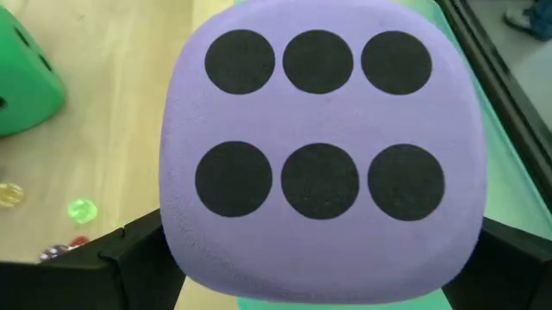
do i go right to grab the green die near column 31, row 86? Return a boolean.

False

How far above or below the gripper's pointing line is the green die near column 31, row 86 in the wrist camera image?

Up by 31 mm.

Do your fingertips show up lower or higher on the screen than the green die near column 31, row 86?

Lower.

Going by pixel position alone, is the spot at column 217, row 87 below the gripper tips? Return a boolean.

False.

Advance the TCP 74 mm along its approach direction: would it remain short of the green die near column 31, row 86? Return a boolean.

True

